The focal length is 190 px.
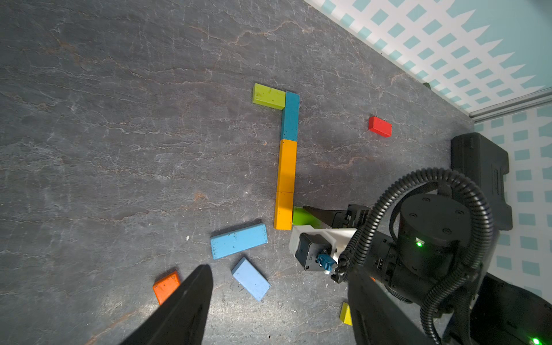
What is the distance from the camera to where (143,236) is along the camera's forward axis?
26.3cm

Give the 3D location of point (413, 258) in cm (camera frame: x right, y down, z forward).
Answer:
(13.9, 8.7, 19.8)

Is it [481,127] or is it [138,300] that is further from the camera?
[481,127]

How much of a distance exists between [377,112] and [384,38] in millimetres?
209

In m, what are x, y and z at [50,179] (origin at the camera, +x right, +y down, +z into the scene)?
(-0.279, 0.014, 0.235)

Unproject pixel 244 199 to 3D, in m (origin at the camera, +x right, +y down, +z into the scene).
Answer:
(-0.057, 0.050, 0.325)

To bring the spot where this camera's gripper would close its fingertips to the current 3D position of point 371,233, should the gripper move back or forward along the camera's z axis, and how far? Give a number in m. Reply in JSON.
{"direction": "forward", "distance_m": 0.078}

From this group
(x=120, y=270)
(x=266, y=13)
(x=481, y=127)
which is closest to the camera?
(x=120, y=270)

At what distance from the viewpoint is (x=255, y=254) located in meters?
0.319

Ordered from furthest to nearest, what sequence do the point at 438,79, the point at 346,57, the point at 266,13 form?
the point at 438,79 > the point at 346,57 > the point at 266,13

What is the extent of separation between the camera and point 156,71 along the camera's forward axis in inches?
11.67

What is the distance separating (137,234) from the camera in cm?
26.1

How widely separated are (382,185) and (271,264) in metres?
0.310

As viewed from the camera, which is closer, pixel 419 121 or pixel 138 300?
pixel 138 300

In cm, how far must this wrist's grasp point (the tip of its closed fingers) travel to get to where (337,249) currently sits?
15.9

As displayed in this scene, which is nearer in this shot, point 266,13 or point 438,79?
point 266,13

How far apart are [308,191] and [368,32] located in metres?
0.449

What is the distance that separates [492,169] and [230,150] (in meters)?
0.727

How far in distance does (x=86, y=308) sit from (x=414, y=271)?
0.381 meters

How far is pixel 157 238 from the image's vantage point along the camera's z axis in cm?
26.9

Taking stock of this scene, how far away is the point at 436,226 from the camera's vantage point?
18.4 cm

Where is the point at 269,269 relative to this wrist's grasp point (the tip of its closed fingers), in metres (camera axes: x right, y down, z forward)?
(-0.016, 0.111, 0.229)

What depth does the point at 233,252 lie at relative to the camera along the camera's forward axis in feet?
0.960

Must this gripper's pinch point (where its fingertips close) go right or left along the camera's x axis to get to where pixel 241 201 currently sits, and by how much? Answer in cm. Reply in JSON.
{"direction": "left", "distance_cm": 6.1}

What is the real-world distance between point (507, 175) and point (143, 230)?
0.958 m

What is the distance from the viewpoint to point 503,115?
0.662 metres

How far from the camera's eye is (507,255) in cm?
55.5
